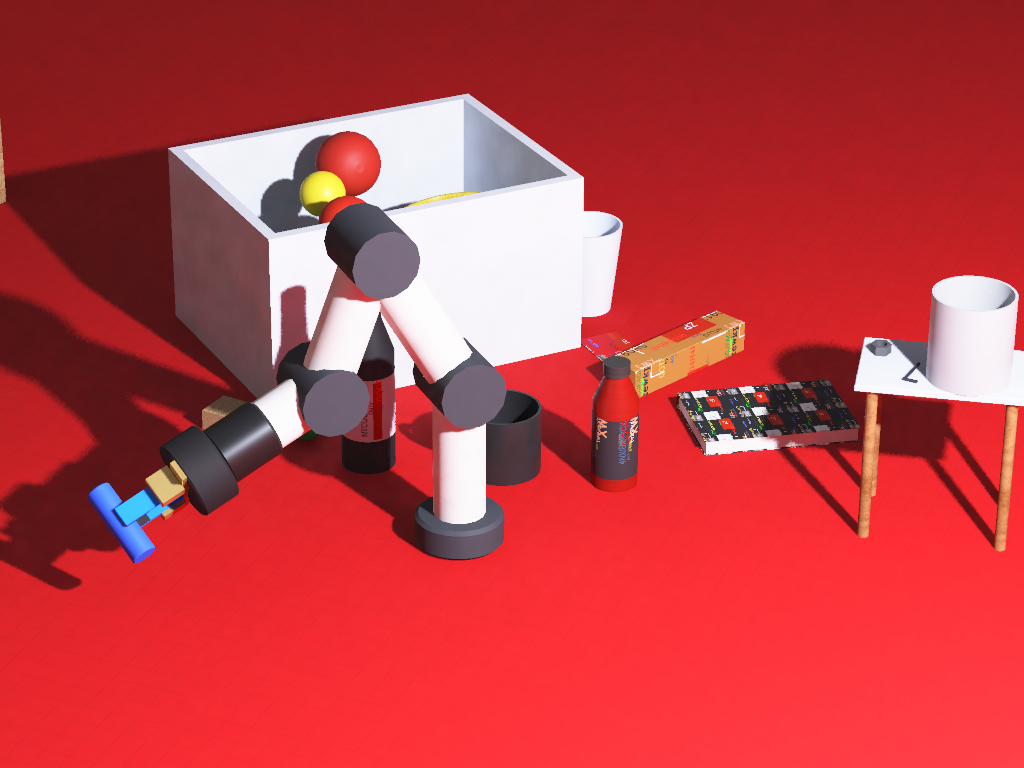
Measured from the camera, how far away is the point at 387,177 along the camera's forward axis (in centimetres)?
382.2

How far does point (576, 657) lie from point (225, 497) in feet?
1.27

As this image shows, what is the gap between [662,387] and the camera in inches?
142.12

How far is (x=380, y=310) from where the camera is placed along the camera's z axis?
10.227ft

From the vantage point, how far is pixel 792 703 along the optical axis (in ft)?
9.85

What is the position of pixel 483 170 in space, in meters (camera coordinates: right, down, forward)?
(-0.035, -0.264, 3.817)

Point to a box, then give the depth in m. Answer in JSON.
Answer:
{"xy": [684, 351], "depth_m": 3.616}

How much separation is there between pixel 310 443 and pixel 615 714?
64.6 cm

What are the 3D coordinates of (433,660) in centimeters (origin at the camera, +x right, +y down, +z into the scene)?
(-7.8, 27.4, 306.7)

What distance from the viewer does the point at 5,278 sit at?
3869mm

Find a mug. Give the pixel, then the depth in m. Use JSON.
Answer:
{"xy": [971, 335], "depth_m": 3.158}

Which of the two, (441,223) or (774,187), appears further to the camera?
(774,187)

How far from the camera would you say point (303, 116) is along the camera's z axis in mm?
4364

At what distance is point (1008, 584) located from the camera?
3209 millimetres

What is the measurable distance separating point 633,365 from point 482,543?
0.42m

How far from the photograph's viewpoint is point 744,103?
442.0 cm

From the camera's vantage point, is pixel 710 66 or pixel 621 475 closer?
pixel 621 475

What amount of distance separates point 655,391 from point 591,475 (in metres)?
0.24

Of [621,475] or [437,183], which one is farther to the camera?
[437,183]
